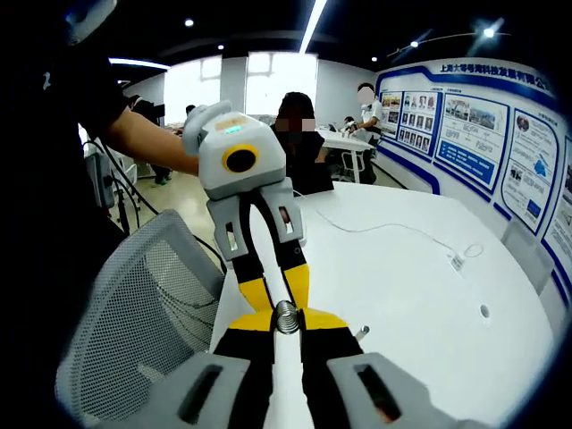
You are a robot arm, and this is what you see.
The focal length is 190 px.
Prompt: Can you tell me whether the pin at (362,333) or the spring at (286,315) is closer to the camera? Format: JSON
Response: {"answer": "spring"}

